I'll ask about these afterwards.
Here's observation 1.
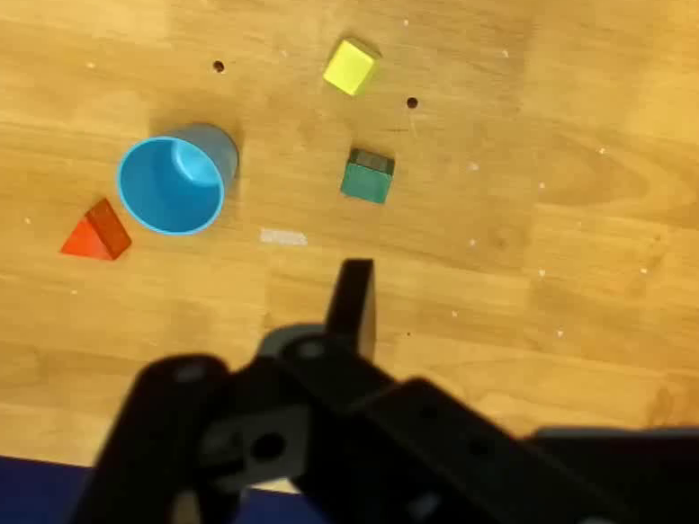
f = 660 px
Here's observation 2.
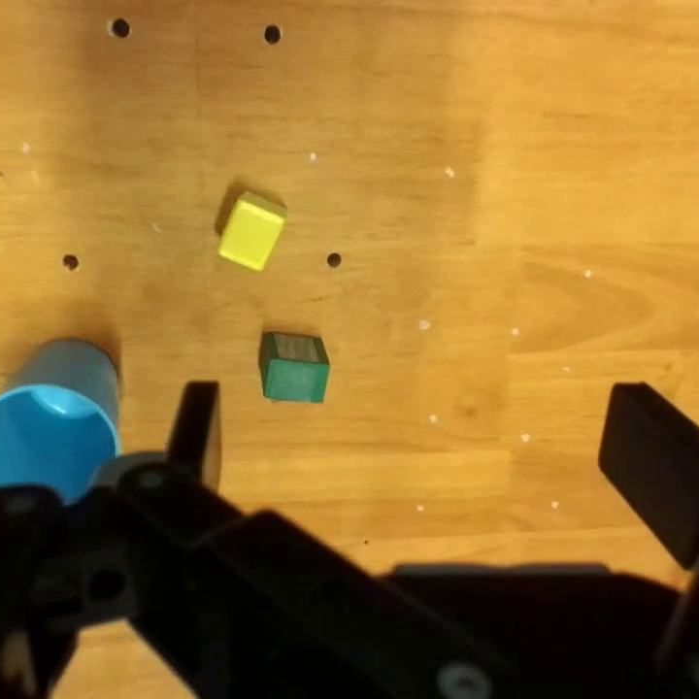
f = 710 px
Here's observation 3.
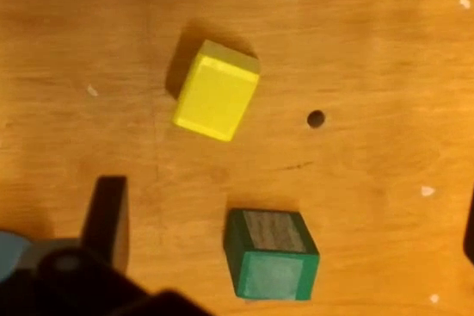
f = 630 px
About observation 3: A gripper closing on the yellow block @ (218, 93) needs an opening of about 0.029 m.
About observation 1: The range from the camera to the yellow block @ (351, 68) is 0.505 m.
